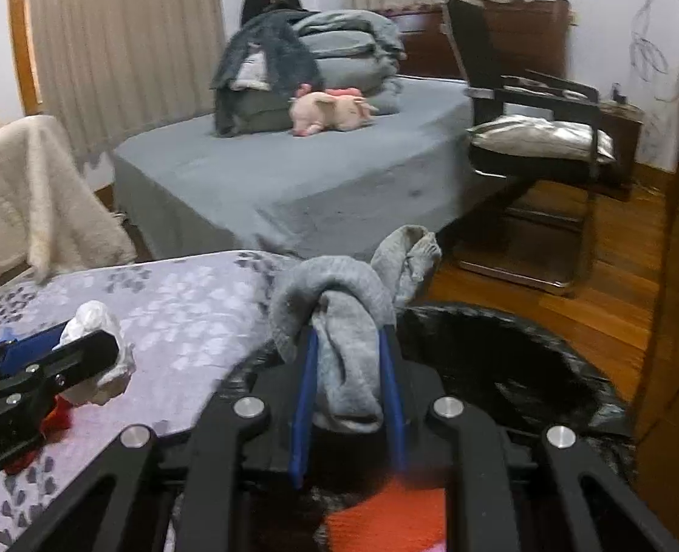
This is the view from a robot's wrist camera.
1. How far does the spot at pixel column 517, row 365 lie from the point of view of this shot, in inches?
approx. 12.7 inches
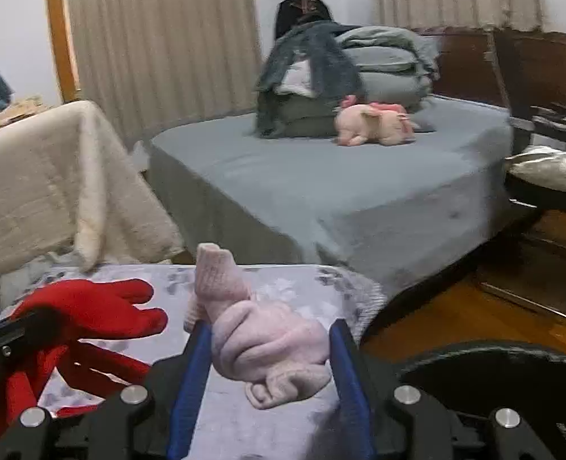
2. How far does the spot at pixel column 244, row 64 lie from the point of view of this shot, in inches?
approx. 102.2 inches
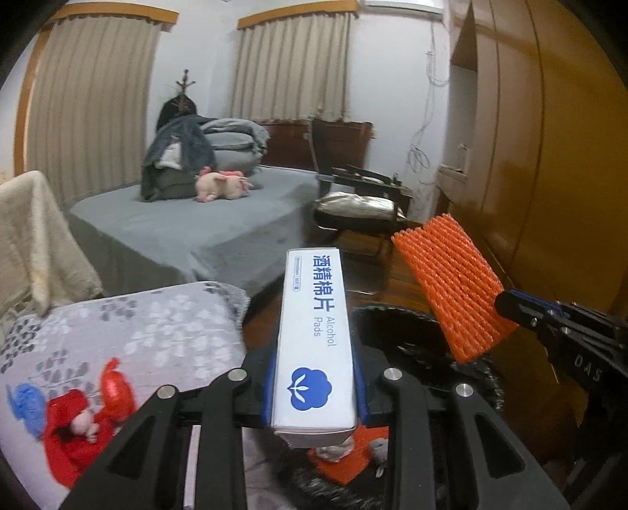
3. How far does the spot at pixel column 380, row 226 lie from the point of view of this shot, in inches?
approx. 44.0 inches
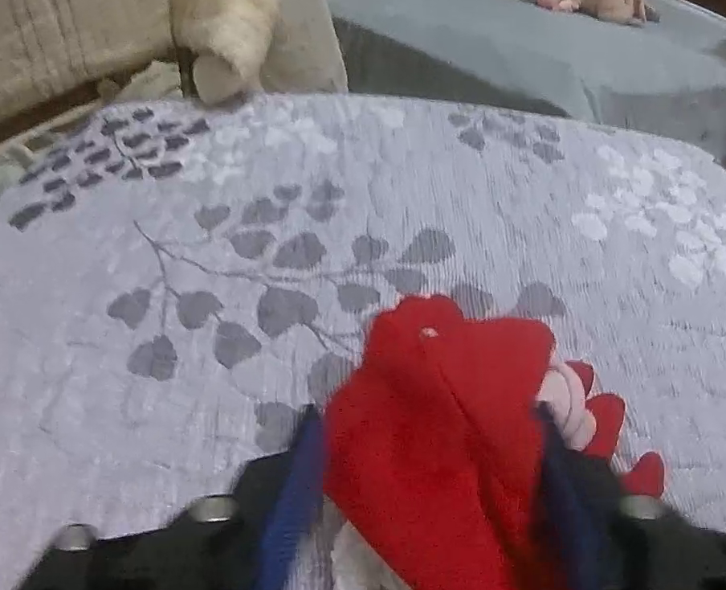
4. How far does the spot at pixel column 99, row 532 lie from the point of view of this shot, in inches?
approx. 5.5 inches
